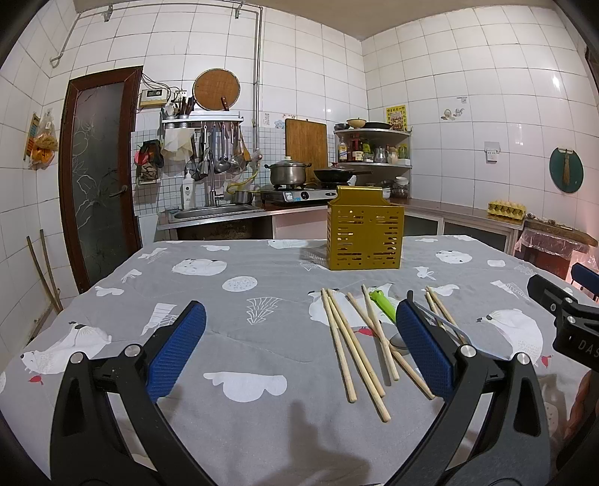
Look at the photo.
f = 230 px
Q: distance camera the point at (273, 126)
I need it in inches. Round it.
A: 68
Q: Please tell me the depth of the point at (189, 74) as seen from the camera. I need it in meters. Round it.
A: 1.25
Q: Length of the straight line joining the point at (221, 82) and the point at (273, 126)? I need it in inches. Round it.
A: 23
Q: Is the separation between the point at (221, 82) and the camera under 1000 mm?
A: no
